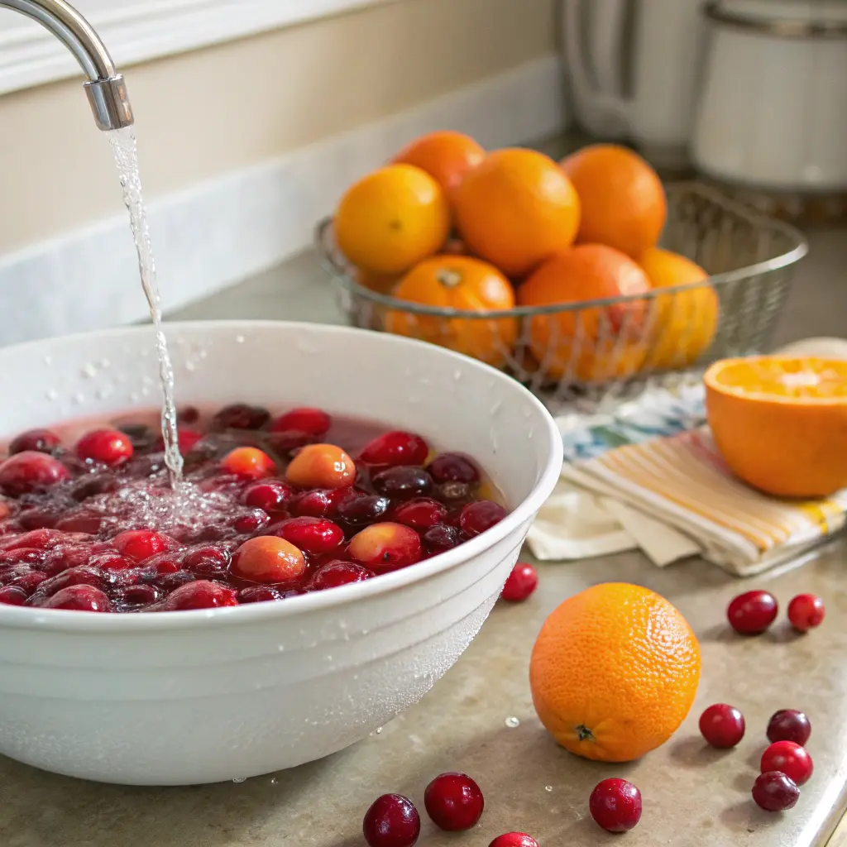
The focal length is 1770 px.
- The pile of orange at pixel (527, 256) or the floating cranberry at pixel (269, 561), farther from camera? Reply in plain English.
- The pile of orange is further.
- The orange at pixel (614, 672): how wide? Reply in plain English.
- I'd estimate 6.9 cm.
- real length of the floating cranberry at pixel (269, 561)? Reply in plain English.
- I'd say 2.9 cm.
